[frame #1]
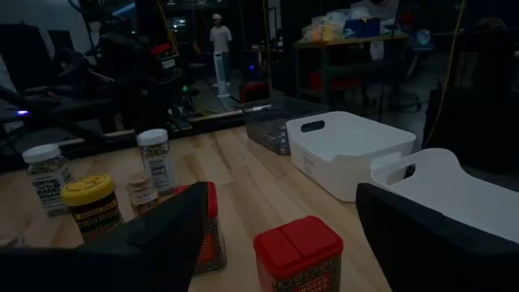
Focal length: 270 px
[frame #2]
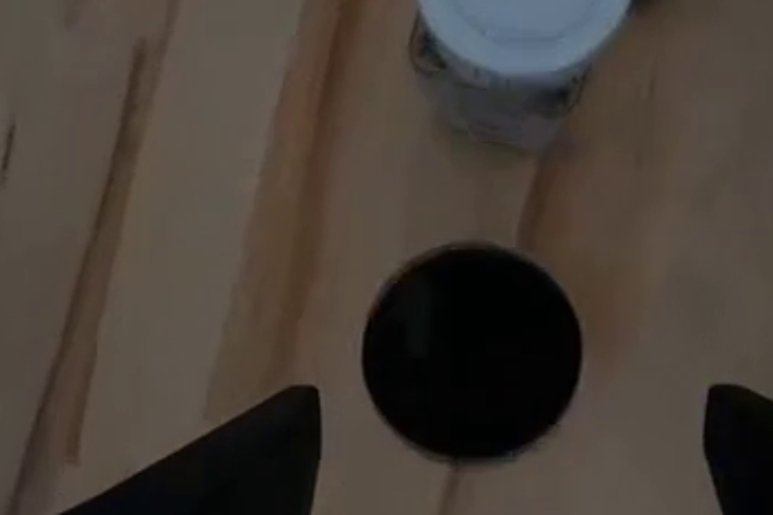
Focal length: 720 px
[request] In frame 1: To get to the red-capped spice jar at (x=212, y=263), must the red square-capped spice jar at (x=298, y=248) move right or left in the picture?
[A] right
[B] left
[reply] B
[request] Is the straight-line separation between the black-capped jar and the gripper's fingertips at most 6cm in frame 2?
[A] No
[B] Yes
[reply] B
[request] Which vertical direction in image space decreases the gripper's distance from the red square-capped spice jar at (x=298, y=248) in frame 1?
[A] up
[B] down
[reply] B
